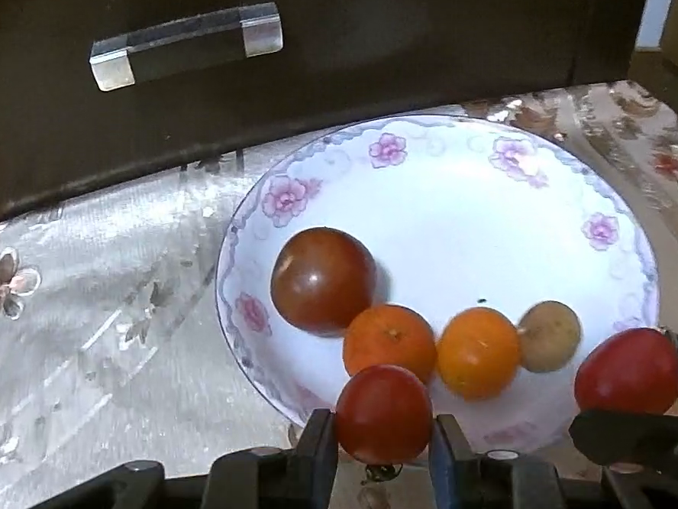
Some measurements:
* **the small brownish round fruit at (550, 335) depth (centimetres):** 20.6
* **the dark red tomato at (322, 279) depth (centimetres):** 20.8
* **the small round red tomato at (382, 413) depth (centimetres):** 13.7
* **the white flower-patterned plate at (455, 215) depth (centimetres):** 26.8
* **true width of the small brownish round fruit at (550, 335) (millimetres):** 25
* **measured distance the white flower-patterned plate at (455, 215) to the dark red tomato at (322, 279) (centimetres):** 8.9
